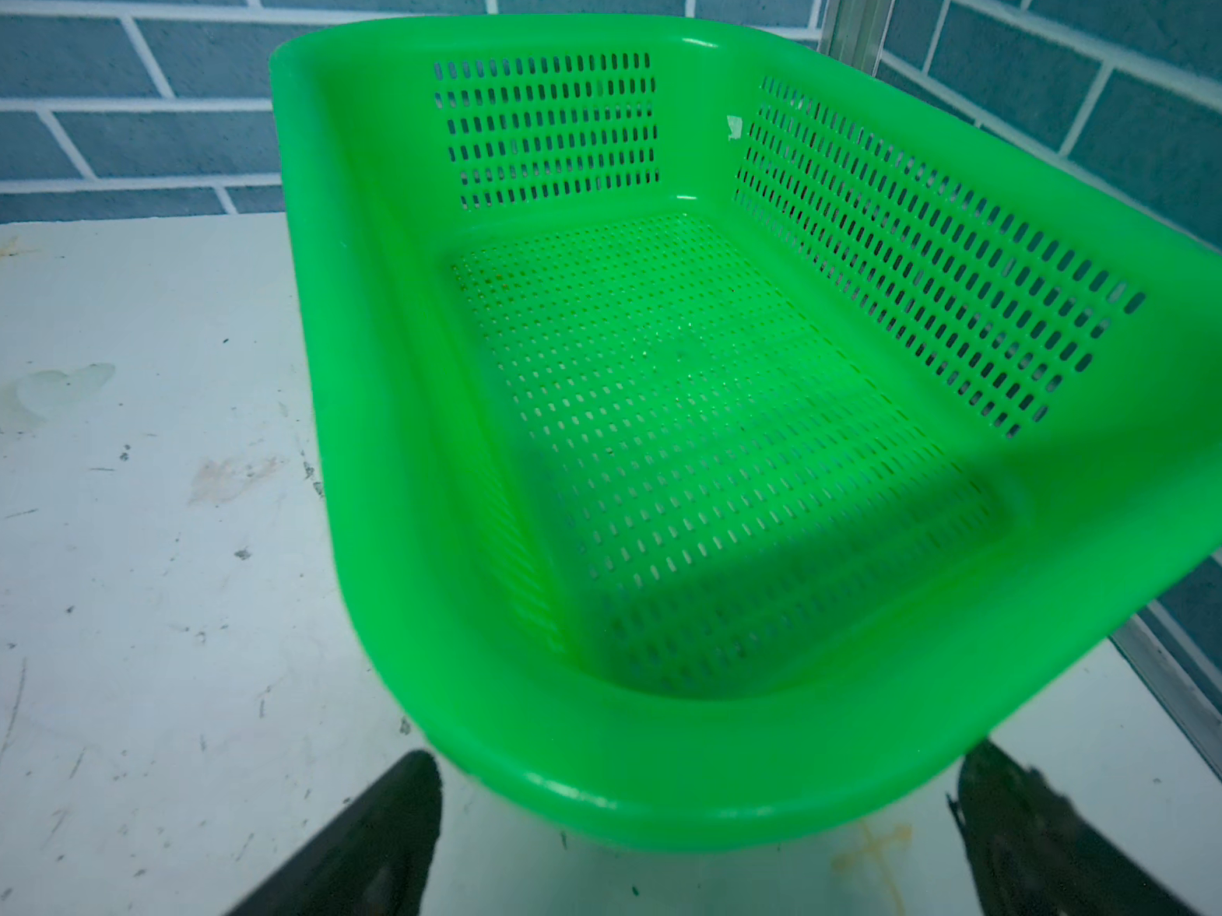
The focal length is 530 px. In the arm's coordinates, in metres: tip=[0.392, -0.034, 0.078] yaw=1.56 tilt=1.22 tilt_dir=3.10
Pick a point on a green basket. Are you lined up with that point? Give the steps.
Green basket: pixel (788, 412)
Spot straight below the gripper: (684, 767)
Offset right in the picture ≈ 0.053 m
Offset up in the picture ≈ 0.157 m
Picture right, in the arm's axes = (cos(yaw), sin(yaw)) = (cos(1.56), sin(1.56)) = (0.011, 1.000)
Picture up, in the arm's axes = (-sin(yaw), cos(yaw)) = (-1.000, 0.011)
Move = offset right × picture right + offset up × picture up = 0.053 × (0.011, 1.000) + 0.157 × (-1.000, 0.011) = (-0.156, 0.055) m
Target = tip + move = (0.392, -0.034) + (-0.156, 0.055) = (0.236, 0.021) m
Distance to move = √((-0.156)² + 0.055²) = 0.165 m
Lined up (within 0.02 m)? 0.165 ≥ 0.02, so no
